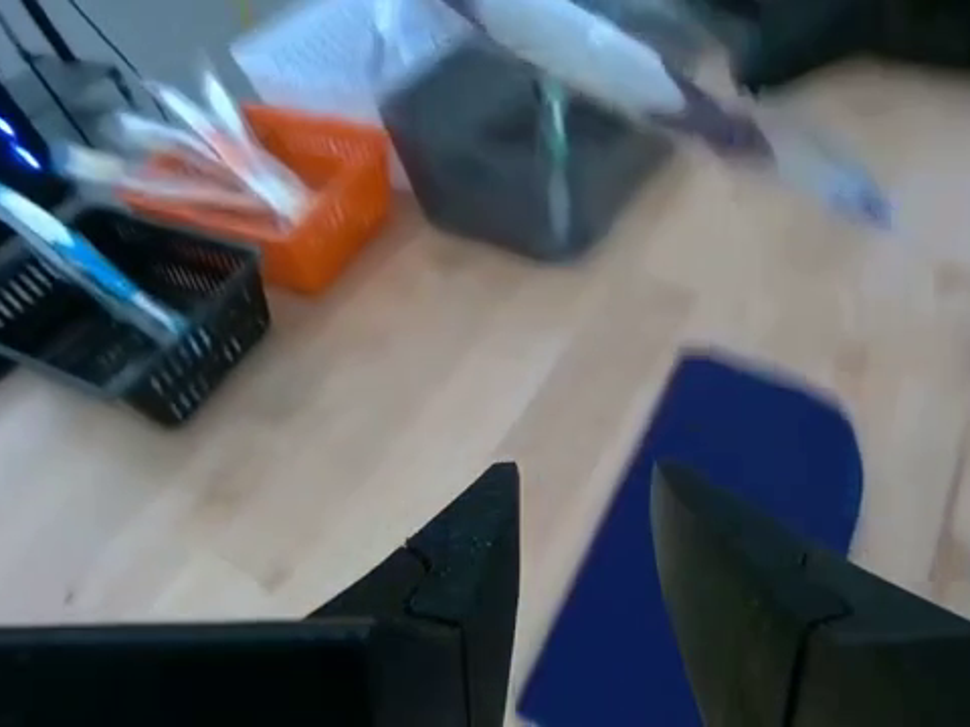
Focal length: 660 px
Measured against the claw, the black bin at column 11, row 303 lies left.
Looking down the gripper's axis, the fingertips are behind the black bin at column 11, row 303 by 27.1 cm.
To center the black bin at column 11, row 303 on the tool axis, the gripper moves 30.9 cm to the left and 3.7 cm down.
